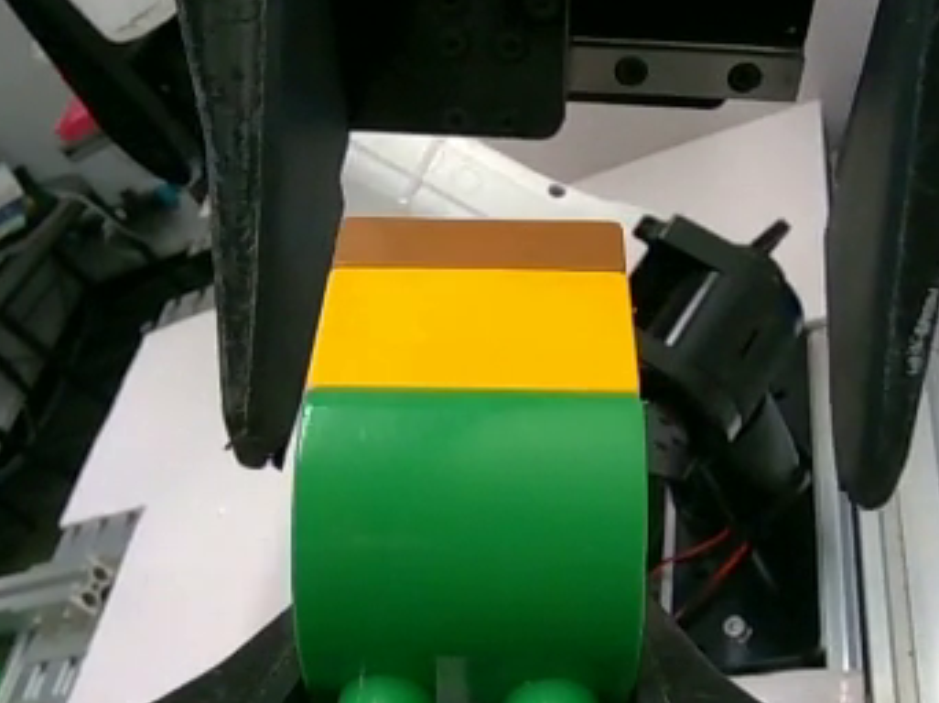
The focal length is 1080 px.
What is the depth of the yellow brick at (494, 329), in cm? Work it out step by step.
Actual span: about 3.1 cm
Endpoints: (320, 326), (630, 332)
Span in pixels = sqrt((630 - 320)^2 + (332 - 326)^2) = 310 px
Depth = focal length * actual span / span in pixels = 1080 * 3.1 / 310 = 10.8 cm
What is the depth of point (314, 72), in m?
0.153
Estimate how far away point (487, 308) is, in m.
0.109
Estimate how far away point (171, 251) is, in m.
2.723
